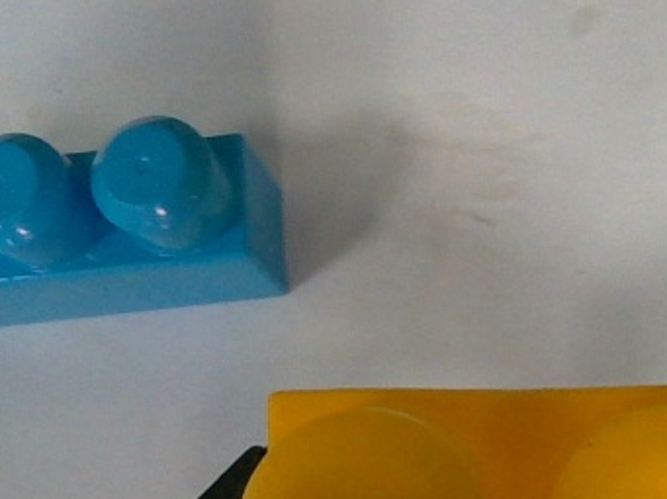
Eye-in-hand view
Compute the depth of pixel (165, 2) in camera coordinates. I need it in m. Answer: 0.262 meters
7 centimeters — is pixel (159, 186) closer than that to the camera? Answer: no
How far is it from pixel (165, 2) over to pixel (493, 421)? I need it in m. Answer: 0.209 meters
